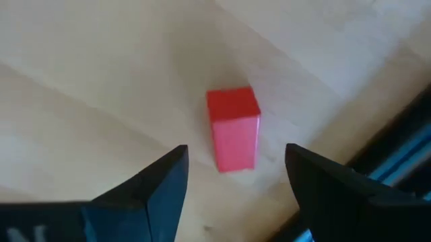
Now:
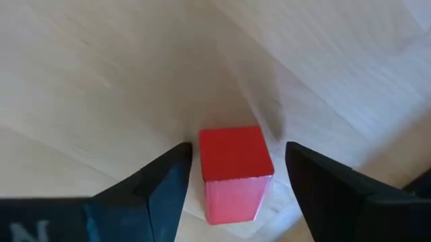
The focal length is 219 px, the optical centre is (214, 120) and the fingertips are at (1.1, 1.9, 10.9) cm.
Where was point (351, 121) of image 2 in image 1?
[323, 80]
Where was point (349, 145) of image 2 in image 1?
[324, 99]
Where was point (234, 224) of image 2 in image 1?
[238, 172]
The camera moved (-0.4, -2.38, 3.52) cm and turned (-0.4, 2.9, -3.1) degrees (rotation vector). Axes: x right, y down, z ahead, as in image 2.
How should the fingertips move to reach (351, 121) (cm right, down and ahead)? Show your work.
In image 1: (323, 80)
Lens distortion: small
Corrected for the turn = (323, 80) rotated by (0.4, -2.9, 3.1) degrees = (312, 85)
Shift in x = 312 − 351 = -39 px
Pixels from centre = 312 − 214 = 98 px
Depth = (focal length × move right − pixels from centre × move ahead) / shift = (219 × (-0.4) − 98 × 3.52) / (-39) = (-87.6 − 344.96) / (-39) = -432.56 / (-39) = 11.1 cm
Right of the camera ≈ 7.1 cm
Down from the camera ≈ 0.1 cm
From the fingertips = (right, down, depth) − fingertips = (7.1, 0.1, 11.1) − (1.1, 1.9, 10.9) = (6.0, -1.8, 0.2) cm
Between the fingers? no
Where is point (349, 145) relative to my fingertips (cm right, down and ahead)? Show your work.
In image 1: (324, 99)
Lens distortion: small
Corrected for the turn = (324, 99) rotated by (0.4, -2.9, 3.1) degrees = (311, 104)
Shift in y = 104 − 145 = -41 px
Pixels from centre = 104 − 120 = -16 px
Depth = (focal length × move down − pixels from centre × move ahead) / shift = (219 × (-2.38) − (-16) × 3.52) / (-41) = (-521.22 − (-56.32)) / (-41) = -464.9 / (-41) = 11.3 cm
Right of the camera = (x − centre x) × depth / focal length = (349 − 214) × 11.3 / 219 = 7.0 cm
Down from the camera = (y − centre y) × depth / focal length = (145 − 120) × 11.3 / 219 = 1.3 cm
From the fingertips = (right, down, depth) − fingertips = (7.0, 1.3, 11.3) − (1.1, 1.9, 10.9) = (5.9, -0.6, 0.4) cm
Between the fingers? no
